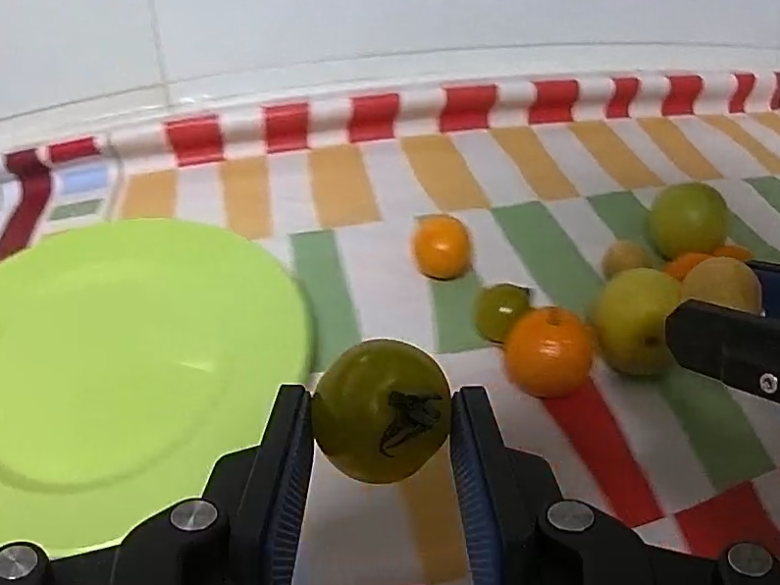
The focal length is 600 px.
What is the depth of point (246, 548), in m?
0.073
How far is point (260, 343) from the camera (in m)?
0.276
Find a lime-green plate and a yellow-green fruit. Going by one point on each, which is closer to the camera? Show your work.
Lime-green plate: at (79, 391), depth ≈ 26.1 cm
Yellow-green fruit: at (385, 399), depth ≈ 11.1 cm
Comparison: 11.1 < 26.1
Closer to the camera: yellow-green fruit
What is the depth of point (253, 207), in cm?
39.5
